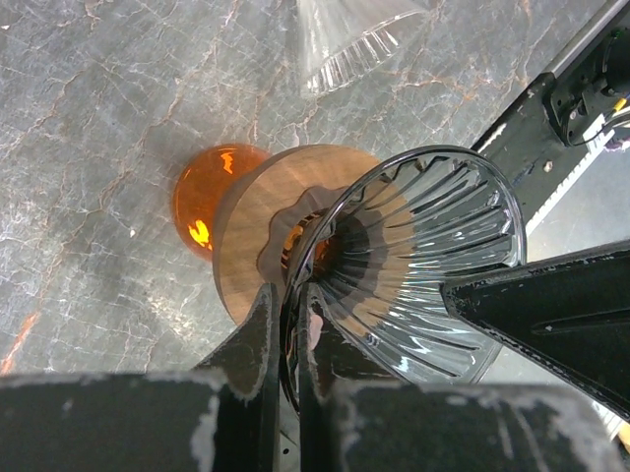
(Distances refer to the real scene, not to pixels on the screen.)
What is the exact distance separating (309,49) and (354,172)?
0.172m

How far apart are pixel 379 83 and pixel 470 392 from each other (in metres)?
0.345

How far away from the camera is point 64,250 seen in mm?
267

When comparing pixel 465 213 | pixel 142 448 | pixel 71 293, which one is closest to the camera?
pixel 142 448

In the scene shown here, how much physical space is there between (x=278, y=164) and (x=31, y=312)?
0.690 ft

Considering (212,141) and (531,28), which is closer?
(212,141)

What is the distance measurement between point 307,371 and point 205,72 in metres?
0.257

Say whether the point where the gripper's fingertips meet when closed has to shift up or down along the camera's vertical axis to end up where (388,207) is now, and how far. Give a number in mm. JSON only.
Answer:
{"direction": "up", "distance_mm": 31}

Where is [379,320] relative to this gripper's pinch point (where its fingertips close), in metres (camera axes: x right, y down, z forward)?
(0.037, 0.018, 0.039)

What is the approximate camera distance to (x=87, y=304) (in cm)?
28.2

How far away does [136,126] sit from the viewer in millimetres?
270

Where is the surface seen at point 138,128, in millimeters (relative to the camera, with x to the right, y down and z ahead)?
(-115, -70, 271)

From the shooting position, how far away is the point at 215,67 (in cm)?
28.5

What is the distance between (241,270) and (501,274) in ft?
0.335

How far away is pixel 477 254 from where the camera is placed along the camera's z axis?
187 millimetres

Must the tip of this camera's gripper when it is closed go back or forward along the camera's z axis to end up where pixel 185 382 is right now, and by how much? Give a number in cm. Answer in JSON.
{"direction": "back", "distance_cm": 11.6}

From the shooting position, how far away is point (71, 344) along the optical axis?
0.927ft

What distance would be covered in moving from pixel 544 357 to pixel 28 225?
0.932ft

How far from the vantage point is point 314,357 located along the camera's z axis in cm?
8.3

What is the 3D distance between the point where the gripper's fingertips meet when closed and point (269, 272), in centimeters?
2.4

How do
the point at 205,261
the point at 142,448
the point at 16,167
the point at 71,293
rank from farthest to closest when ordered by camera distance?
the point at 205,261
the point at 71,293
the point at 16,167
the point at 142,448

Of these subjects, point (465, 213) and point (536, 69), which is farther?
point (536, 69)

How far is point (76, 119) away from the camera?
0.254 metres

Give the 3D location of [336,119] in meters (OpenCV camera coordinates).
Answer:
(0.016, -0.092, 0.337)

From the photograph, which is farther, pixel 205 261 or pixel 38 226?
pixel 205 261

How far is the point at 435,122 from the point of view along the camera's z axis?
15.10 inches

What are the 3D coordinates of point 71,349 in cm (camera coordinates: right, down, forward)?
(-16.8, 7.8, 28.4)
